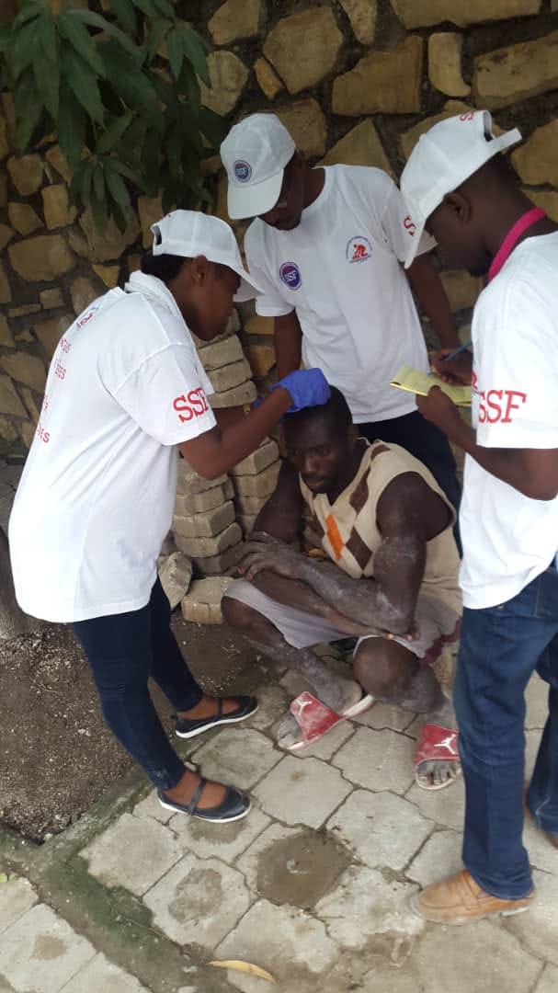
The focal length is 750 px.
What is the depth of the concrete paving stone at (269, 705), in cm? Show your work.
Endpoints: (269, 684), (269, 729)
Physical size: about 15.5 cm
Apparent size = 729 - 684 = 45 px
Distance from the camera = focal length * physical size / apparent size = 750 * 15.5 / 45 = 258.3 cm
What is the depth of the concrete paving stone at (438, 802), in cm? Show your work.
Endpoints: (404, 797), (464, 797)
Physical size: about 16.4 cm
Apparent size = 464 - 404 = 60 px
Distance from the camera = focal length * physical size / apparent size = 750 * 16.4 / 60 = 205.0 cm
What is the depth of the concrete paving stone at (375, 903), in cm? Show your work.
Endpoints: (315, 914), (418, 915)
Physical size: about 24.8 cm
Apparent size = sqrt((418 - 315)^2 + (915 - 914)^2) = 103 px
Distance from the camera = focal length * physical size / apparent size = 750 * 24.8 / 103 = 180.6 cm
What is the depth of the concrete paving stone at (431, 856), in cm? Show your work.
Endpoints: (457, 834), (421, 887)
Physical size: about 16.4 cm
Apparent size = sqrt((457 - 421)^2 + (887 - 834)^2) = 64 px
Distance from the camera = focal length * physical size / apparent size = 750 * 16.4 / 64 = 192.2 cm
